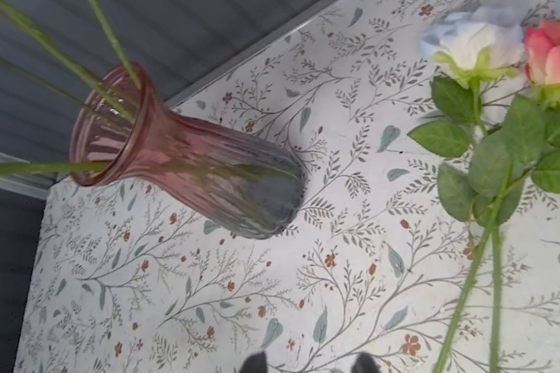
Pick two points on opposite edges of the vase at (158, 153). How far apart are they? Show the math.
True size ≈ 21.8 cm
Edges: (83, 110), (286, 226)
Apparent size = √((286 - 83)² + (226 - 110)²) = 234 px
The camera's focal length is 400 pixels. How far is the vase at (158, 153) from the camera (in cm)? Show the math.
Depth = focal length · true size / apparent size = 400 · 21.8 / 234 = 37.3 cm
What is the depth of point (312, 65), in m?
0.513
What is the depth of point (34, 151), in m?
0.801
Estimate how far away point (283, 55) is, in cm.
55.0
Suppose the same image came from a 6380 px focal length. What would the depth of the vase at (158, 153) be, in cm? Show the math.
Depth = focal length · true size / apparent size = 6380 · 21.8 / 234 = 594.4 cm
